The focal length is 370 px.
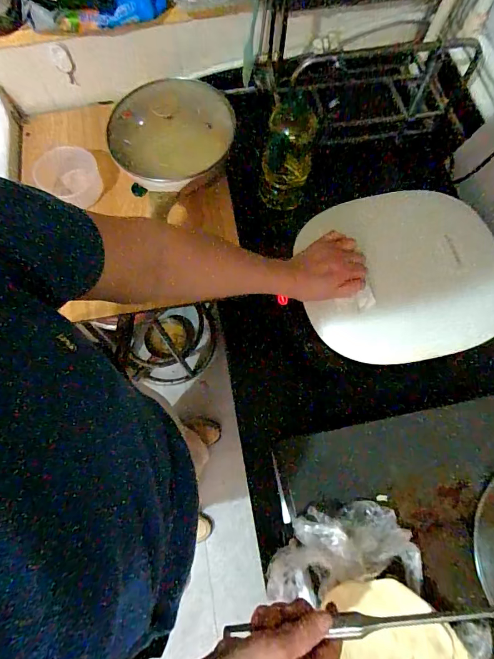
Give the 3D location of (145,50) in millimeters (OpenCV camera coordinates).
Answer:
(-202, -551, 713)

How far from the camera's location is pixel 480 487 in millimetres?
559

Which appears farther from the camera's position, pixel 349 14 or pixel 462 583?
pixel 349 14

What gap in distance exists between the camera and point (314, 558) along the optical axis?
0.49 metres

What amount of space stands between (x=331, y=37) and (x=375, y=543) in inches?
35.59

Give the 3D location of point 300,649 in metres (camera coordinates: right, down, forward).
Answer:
(0.046, 0.286, 0.346)

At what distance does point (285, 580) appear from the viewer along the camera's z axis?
1.622 ft

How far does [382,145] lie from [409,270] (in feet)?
1.04

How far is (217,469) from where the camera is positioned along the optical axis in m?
1.33

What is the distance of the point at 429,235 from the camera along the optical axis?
1.942ft

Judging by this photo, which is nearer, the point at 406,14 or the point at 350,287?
the point at 350,287

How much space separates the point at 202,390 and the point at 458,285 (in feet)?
3.21

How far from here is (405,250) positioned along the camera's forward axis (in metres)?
0.60

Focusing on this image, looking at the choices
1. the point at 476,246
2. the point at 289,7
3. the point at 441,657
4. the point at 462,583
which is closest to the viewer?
the point at 441,657

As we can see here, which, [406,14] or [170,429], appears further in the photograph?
[406,14]

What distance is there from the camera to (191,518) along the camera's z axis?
486 millimetres

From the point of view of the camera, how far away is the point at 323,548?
1.618 feet

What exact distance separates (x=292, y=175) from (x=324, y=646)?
26.25 inches

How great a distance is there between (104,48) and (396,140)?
0.60m

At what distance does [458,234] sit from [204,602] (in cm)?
117.1

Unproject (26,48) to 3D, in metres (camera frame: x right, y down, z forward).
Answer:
(-0.427, -0.541, 0.683)

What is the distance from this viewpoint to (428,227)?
1.944ft

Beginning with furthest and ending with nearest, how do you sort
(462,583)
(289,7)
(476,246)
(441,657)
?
1. (289,7)
2. (476,246)
3. (462,583)
4. (441,657)
